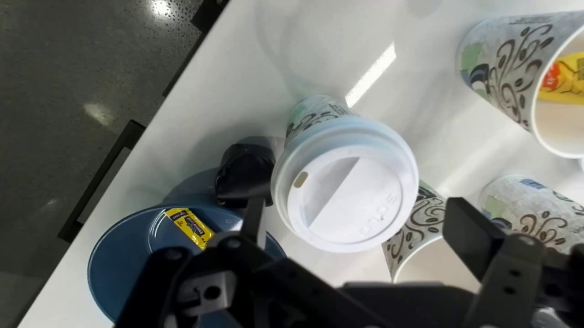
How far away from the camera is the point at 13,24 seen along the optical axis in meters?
1.03

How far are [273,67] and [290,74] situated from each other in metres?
0.02

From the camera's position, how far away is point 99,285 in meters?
0.29

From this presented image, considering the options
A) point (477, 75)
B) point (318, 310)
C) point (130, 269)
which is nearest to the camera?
point (318, 310)

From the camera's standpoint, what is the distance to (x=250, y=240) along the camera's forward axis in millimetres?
118

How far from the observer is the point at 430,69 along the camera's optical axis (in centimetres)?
28.8

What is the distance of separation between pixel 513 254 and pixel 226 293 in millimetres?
95

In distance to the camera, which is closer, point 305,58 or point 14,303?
point 305,58

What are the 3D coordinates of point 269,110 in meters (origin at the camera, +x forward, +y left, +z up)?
(0.295, 0.021, 0.049)

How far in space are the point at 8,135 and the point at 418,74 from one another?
4.728 ft

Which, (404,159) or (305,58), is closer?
(404,159)

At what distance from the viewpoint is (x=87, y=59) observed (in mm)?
1090

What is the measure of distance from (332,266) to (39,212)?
1440 mm

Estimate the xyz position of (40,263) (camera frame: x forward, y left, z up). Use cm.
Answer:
(147.4, 111.5, -43.2)

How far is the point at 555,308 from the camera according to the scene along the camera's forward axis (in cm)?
11.5

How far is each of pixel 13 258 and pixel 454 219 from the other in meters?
1.87

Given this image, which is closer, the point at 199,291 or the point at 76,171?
the point at 199,291

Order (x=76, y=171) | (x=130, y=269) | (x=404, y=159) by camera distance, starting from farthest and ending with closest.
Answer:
(x=76, y=171), (x=130, y=269), (x=404, y=159)

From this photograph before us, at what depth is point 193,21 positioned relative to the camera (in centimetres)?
35.9

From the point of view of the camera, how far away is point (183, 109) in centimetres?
28.8

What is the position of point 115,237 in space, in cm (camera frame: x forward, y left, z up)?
(27.9, 14.9, -6.0)

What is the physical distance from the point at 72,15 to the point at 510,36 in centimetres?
121.0

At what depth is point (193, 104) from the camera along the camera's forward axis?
287 mm
